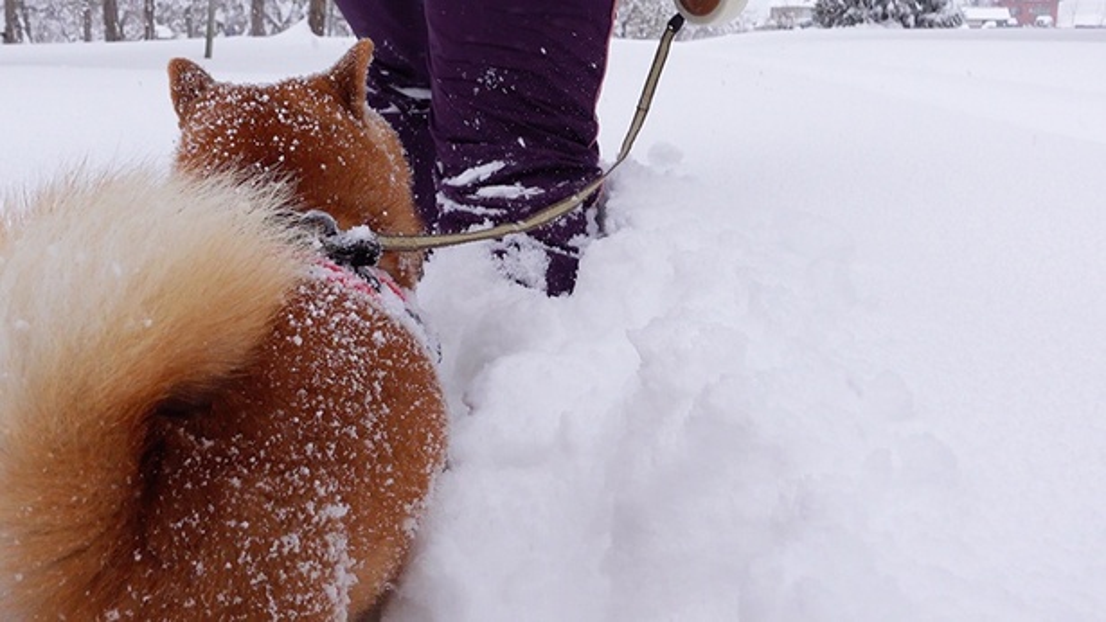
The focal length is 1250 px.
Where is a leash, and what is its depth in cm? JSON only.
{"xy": [570, 200], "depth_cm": 132.6}
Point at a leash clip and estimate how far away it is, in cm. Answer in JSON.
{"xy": [344, 241], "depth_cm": 103.2}
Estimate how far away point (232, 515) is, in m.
0.812
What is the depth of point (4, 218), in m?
0.830
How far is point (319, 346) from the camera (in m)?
0.905
